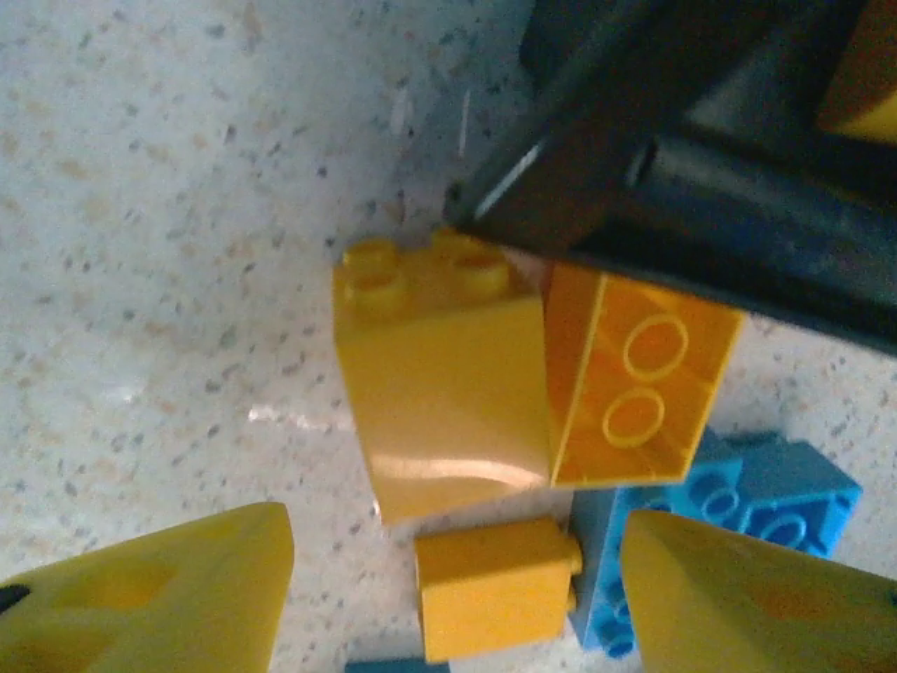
end effector centering move for the yellow-orange lego at pixel (494, 582) = Right by 0.009 meters, down by 0.042 meters
gripper-frame in-plane TCP move to the yellow brick at pixel (437, 325) = Left by 0.003 meters, up by 0.037 meters
the blue brick at pixel (767, 487) L-R distance from jaws = Right by 0.074 meters
